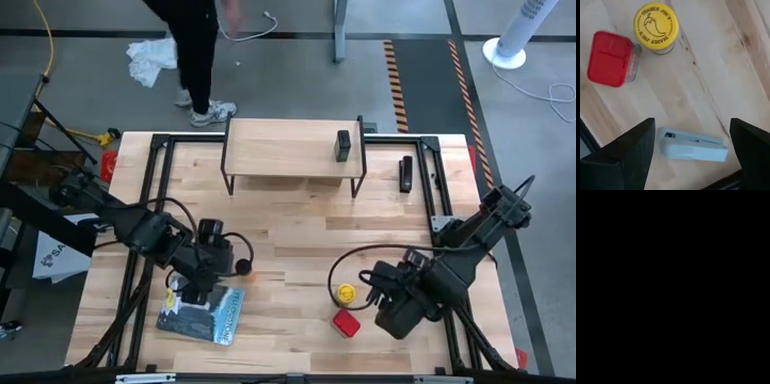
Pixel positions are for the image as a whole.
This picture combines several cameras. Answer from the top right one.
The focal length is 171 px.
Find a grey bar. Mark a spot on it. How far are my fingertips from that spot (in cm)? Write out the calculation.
Where the fingertips would meet: pixel (694, 125), depth ≈ 10.9 cm
Grey bar: pixel (694, 147), depth ≈ 28.2 cm
Forward = object depth - fingertip depth = 28.2 - 10.9 = 17.3 cm
Right of the fingertips ≈ 1.6 cm
Down from the fingertips ≈ 6.6 cm
Distance = √(forward² + right² + down²) = √(17.3² + 1.6² + 6.6²) = 18.6 cm
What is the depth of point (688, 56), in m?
0.295
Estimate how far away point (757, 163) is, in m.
0.076
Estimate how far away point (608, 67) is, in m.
0.214
